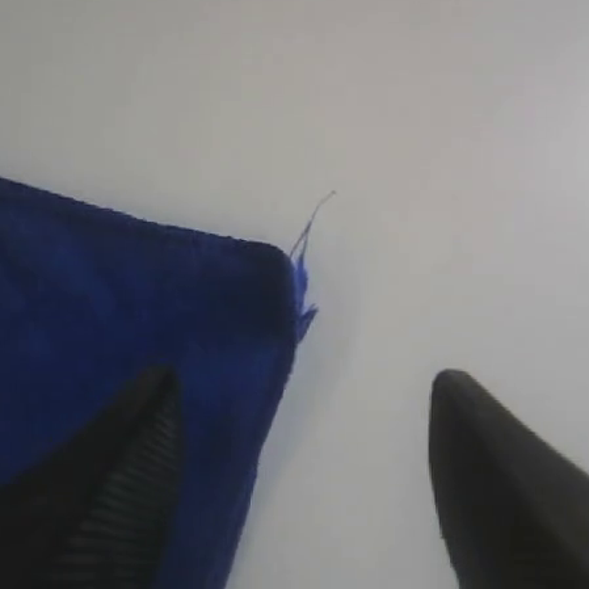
Ignoring sideways offset, the blue towel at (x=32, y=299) is ahead of the fingertips along the tool axis by 0.099 m.
The lateral offset of the blue towel from the gripper fingertips is 0.092 m to the left.
